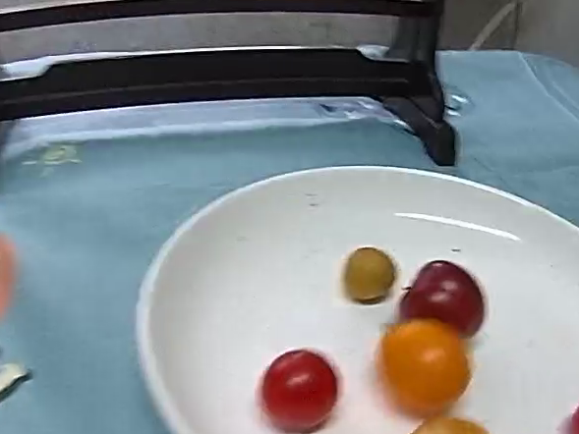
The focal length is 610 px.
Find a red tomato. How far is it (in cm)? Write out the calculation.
Position in the image: (298, 390)
Endpoints: (294, 432), (303, 349)
Apparent span = sqrt((303 - 294)**2 + (432 - 349)**2) = 83 px
True span ~ 3.2 cm
Distance = focal length * true span / apparent span = 610 * 3.2 / 83 = 23.5 cm
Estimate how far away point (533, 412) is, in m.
0.249
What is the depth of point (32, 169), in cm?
38.6
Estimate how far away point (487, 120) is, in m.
0.496
